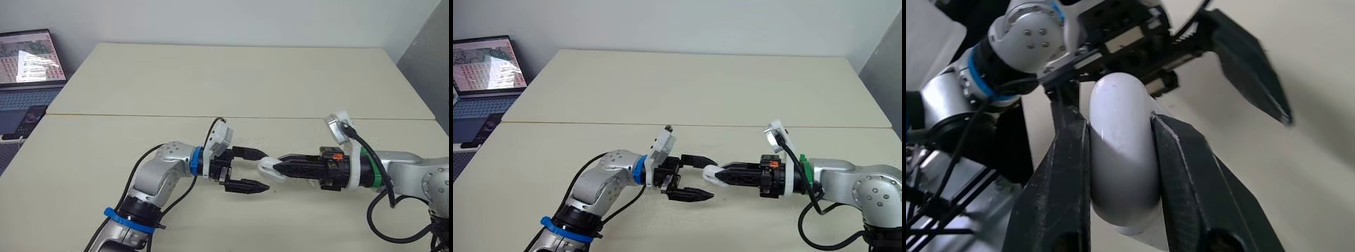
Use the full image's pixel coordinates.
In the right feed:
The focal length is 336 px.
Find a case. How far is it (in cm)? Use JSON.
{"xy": [1119, 145], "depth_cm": 8.3}
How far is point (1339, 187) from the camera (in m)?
0.18
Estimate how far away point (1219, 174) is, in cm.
6.6
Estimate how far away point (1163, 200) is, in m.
0.08
